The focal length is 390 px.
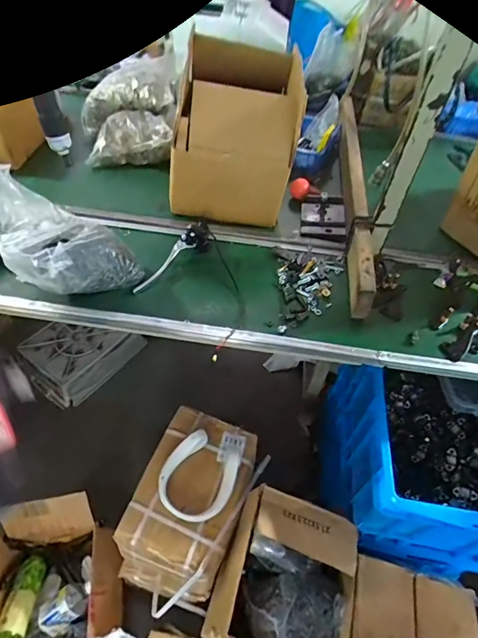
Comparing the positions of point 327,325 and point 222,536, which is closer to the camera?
point 327,325

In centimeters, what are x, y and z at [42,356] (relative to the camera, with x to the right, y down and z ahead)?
(-66.7, 12.5, 133.6)

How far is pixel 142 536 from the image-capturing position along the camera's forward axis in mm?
831

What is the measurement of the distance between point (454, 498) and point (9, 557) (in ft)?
3.26

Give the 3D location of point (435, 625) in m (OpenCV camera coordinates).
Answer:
(0.379, 0.592, 0.761)

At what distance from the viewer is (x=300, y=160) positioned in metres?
1.12

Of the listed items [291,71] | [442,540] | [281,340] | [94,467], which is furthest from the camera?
[94,467]

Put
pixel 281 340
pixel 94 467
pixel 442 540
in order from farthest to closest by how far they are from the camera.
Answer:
1. pixel 94 467
2. pixel 442 540
3. pixel 281 340

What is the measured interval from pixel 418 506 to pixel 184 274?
1.968ft

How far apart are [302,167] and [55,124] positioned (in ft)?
2.18

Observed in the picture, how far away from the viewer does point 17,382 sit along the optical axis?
143.8 cm

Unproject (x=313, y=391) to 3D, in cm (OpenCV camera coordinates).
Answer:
(23.5, 22.9, 124.8)

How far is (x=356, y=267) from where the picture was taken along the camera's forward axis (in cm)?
73.1

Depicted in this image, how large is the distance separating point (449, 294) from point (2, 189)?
2.889 feet

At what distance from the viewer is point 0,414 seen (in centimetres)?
22.5

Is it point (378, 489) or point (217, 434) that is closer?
point (378, 489)

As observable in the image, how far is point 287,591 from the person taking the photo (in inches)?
31.21

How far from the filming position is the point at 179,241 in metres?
0.83

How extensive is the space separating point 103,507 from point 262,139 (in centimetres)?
140.3

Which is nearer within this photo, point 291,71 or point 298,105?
point 298,105

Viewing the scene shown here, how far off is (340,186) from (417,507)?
2.550 ft

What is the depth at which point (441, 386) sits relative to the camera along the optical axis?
2.865 feet

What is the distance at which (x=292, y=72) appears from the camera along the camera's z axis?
3.043ft
